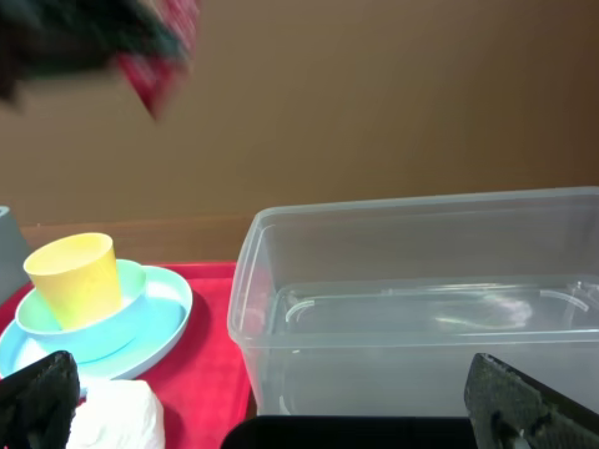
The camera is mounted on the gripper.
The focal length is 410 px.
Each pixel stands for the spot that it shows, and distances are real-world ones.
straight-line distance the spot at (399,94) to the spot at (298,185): 19.0 cm
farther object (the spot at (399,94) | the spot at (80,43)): the spot at (399,94)
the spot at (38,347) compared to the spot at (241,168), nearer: the spot at (38,347)
